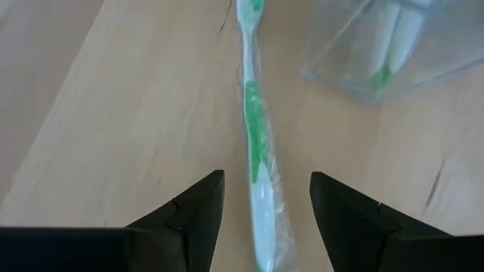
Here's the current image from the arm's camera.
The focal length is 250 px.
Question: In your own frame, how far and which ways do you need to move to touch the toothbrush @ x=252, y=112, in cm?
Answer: I'd say 0.5cm to the left, 1.8cm up and 5.2cm forward.

